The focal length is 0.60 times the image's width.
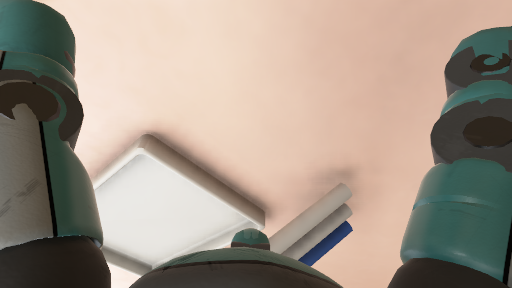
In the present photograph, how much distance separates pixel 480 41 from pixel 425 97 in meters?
0.263

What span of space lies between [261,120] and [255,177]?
100 millimetres

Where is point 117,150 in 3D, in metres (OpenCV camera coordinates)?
(-0.177, 0.008, 0.395)

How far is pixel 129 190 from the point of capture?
17.39 inches

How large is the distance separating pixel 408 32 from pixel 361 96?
0.243 feet

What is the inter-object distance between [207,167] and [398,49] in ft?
0.857

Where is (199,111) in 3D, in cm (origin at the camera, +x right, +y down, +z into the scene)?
(-6.3, -3.6, 34.7)

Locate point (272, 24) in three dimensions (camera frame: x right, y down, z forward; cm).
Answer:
(1.5, -10.7, 27.7)

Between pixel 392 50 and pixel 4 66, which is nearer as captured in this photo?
pixel 4 66

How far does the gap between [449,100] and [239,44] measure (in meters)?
0.233

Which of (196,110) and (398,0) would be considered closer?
(398,0)

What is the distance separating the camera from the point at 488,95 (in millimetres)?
75

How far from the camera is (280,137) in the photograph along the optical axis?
370mm

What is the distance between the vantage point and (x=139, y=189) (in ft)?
1.441

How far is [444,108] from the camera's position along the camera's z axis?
8.5 cm

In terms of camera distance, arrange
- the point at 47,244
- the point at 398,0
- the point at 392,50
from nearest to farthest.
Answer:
the point at 47,244 → the point at 398,0 → the point at 392,50

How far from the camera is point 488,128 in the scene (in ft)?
0.225

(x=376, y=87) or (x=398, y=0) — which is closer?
(x=398, y=0)

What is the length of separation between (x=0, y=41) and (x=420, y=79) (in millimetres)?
328

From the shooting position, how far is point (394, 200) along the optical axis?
0.447 metres

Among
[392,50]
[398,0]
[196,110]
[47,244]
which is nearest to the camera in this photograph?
[47,244]

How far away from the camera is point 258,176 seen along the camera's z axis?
0.421 m

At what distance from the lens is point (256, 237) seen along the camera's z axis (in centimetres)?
17.1
